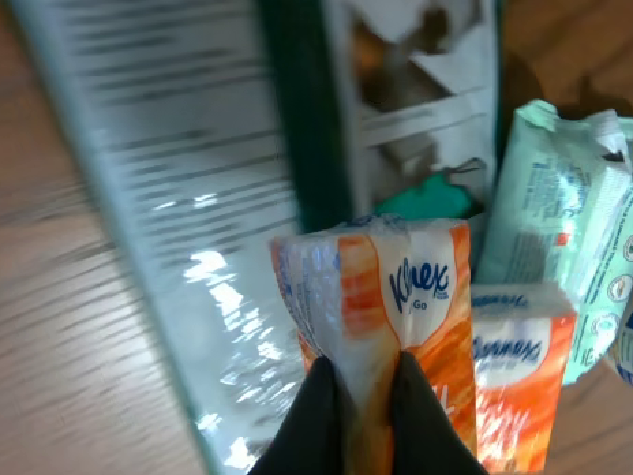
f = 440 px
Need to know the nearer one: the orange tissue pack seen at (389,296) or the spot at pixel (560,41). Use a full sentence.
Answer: Checking the orange tissue pack seen at (389,296) against the spot at pixel (560,41), the one with less depth is the orange tissue pack seen at (389,296).
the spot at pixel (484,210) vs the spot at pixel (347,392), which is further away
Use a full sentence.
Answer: In this photo, of the spot at pixel (484,210) and the spot at pixel (347,392), the more distant one is the spot at pixel (484,210).
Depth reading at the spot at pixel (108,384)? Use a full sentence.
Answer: In this image, the depth of the spot at pixel (108,384) is roughly 0.162 m.
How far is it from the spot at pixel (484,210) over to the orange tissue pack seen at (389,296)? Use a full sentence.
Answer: The direct distance between the spot at pixel (484,210) and the orange tissue pack seen at (389,296) works out to 0.093 m.
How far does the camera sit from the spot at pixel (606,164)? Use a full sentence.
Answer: The spot at pixel (606,164) appears at a camera distance of 0.152 m.
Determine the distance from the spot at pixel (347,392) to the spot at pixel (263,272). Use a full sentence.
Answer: A straight line from the spot at pixel (347,392) to the spot at pixel (263,272) would be 0.067 m long.
